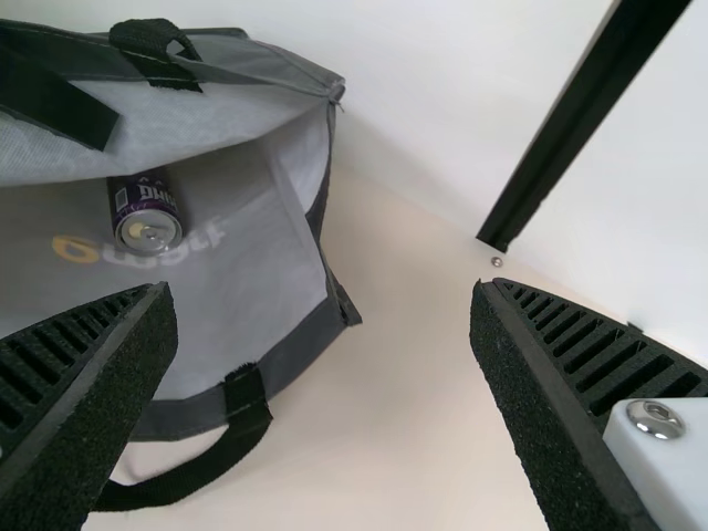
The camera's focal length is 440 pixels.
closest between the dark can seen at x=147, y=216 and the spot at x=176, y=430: The spot at x=176, y=430.
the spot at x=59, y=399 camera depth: 0.071 meters.
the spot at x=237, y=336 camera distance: 0.306 meters.
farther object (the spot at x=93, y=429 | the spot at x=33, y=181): The spot at x=33, y=181.
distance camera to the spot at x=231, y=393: 0.274 meters.
